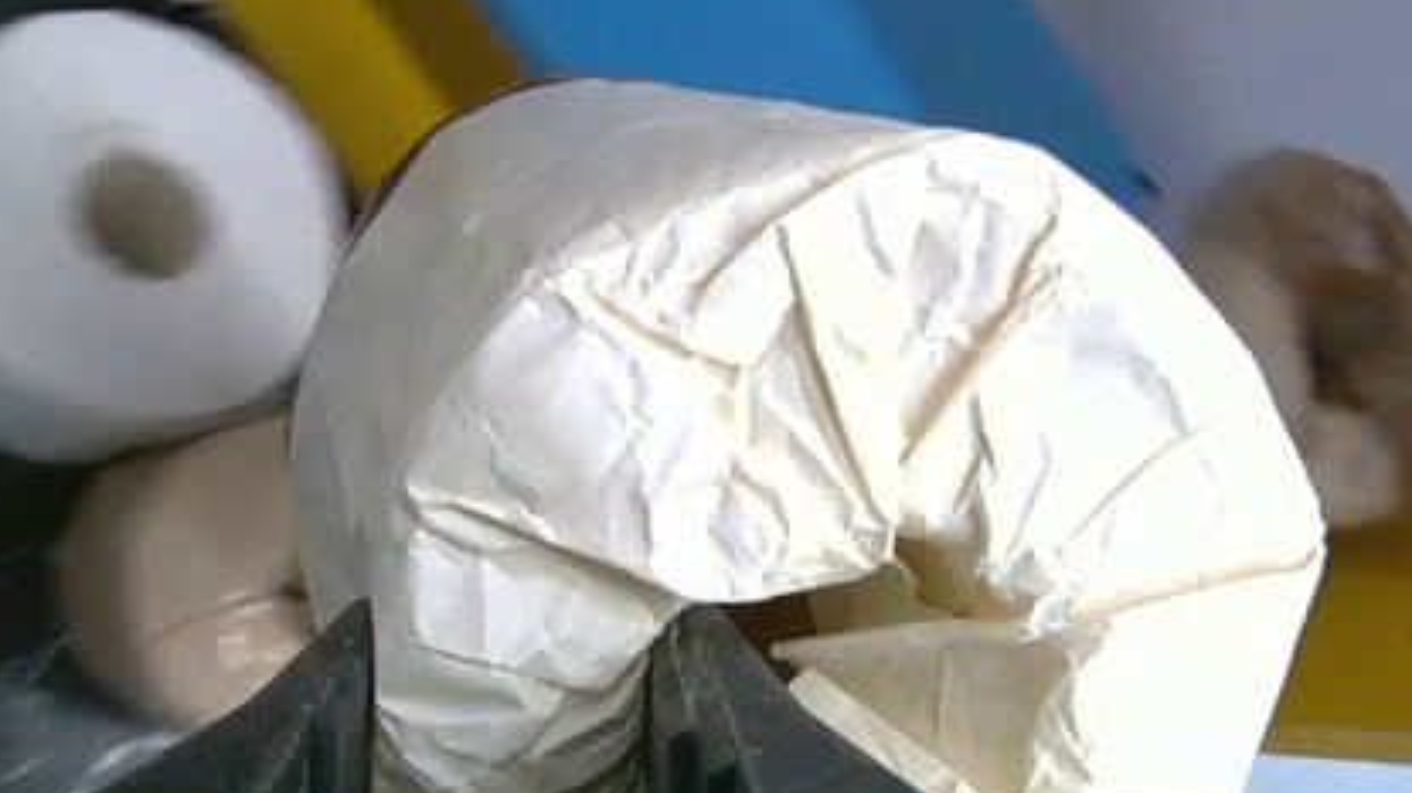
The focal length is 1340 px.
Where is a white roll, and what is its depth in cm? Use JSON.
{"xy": [134, 205], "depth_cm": 36.2}
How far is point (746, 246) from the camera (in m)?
0.12
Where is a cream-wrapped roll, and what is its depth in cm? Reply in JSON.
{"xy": [746, 348], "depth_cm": 11.7}
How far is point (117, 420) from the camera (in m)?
0.35
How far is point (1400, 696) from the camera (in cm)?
33.7
